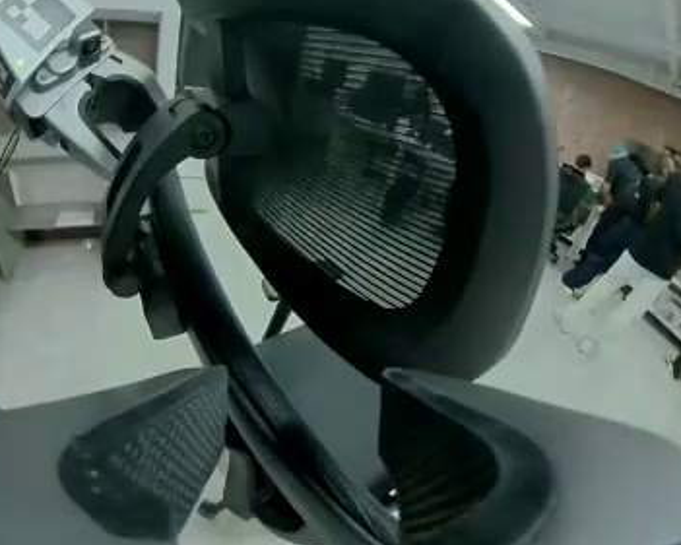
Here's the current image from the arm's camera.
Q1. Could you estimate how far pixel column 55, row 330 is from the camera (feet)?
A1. 3.1

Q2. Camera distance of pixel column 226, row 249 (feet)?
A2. 5.9

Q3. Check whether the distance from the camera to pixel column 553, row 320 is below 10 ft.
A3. Yep.

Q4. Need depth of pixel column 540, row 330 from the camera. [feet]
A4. 6.7

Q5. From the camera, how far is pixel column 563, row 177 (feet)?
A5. 8.8

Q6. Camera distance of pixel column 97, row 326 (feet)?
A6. 3.5

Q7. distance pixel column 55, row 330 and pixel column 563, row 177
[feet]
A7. 13.8

